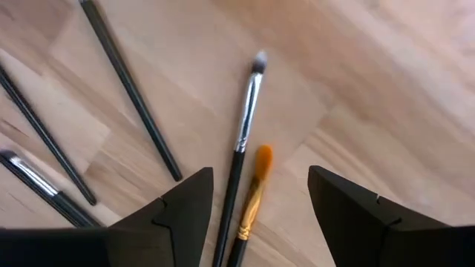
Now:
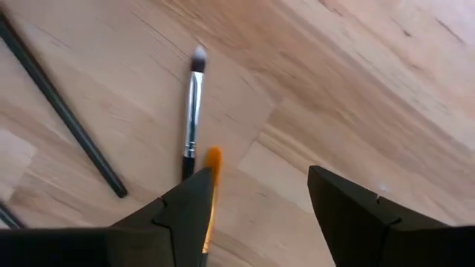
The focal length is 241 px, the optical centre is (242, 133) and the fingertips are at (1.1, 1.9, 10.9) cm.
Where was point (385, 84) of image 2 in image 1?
[438, 100]
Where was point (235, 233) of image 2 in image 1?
[274, 227]
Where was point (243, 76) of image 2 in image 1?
[299, 82]
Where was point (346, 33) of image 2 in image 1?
[405, 49]
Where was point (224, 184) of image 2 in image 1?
[272, 180]
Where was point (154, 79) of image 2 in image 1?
[217, 78]
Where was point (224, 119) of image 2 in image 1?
[277, 119]
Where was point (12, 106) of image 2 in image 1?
[95, 91]
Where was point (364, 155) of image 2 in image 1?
[408, 167]
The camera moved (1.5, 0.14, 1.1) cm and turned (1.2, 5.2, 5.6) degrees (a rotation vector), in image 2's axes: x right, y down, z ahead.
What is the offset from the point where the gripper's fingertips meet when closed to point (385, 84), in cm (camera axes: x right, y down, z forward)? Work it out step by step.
In image 1: (438, 100)
Lens distortion: small
With the camera's turn undone = (438, 100) rotated by (-1.2, -5.2, -5.6) degrees = (400, 90)
Disparity in x = 400 − 385 = 15 px
Pixels from centre = 400 − 242 = 158 px
Depth = (focal length × move right − pixels from centre × move ahead) / disparity = (241 × 1.5 − 158 × 1.1) / 15 = (361.5 − 173.8) / 15 = 187.7 / 15 = 12.5 cm
Right of the camera = (x − centre x) × depth / focal length = (385 − 242) × 12.5 / 241 = 7.4 cm
Down from the camera = (y − centre y) × depth / focal length = (84 − 133) × 12.5 / 241 = -2.5 cm
From the fingertips = (right, down, depth) − fingertips = (7.4, -2.5, 12.5) − (1.1, 1.9, 10.9) = (6.3, -4.4, 1.6) cm
Between the fingers? no
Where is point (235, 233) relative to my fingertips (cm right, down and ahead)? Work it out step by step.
In image 1: (274, 227)
Lens distortion: small
With the camera's turn undone = (274, 227) rotated by (-1.2, -5.2, -5.6) degrees = (261, 229)
Disparity in x = 261 − 235 = 26 px
Pixels from centre = 261 − 242 = 19 px
Depth = (focal length × move right − pixels from centre × move ahead) / disparity = (241 × 1.5 − 19 × 1.1) / 26 = (361.5 − 20.9) / 26 = 340.6 / 26 = 13.1 cm
Right of the camera = (x − centre x) × depth / focal length = (235 − 242) × 13.1 / 241 = -0.4 cm
Down from the camera = (y − centre y) × depth / focal length = (233 − 133) × 13.1 / 241 = 5.4 cm
From the fingertips = (right, down, depth) − fingertips = (-0.4, 5.4, 13.1) − (1.1, 1.9, 10.9) = (-1.5, 3.5, 2.2) cm
Between the fingers? no
